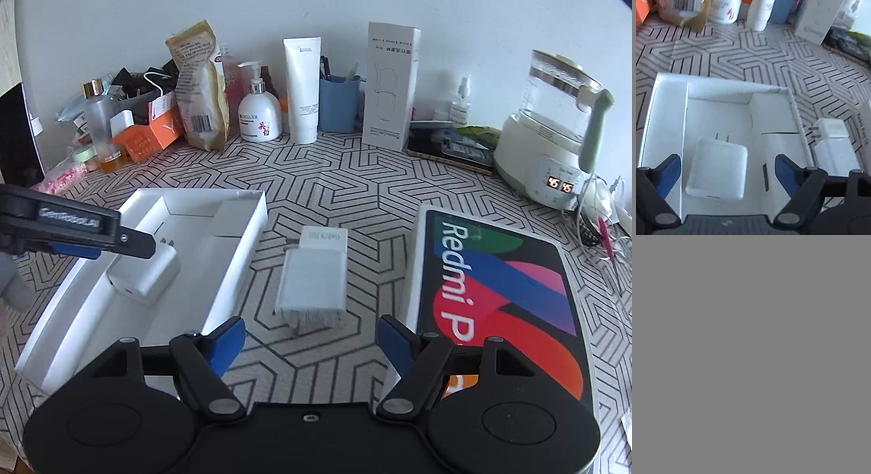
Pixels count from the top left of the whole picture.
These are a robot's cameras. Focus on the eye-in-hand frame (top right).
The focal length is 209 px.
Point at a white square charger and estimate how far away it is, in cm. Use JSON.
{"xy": [716, 170], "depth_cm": 18.1}
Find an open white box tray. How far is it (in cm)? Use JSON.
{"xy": [665, 115], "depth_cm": 20.6}
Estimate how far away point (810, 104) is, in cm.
30.9
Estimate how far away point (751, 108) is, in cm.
26.2
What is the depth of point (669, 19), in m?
0.355
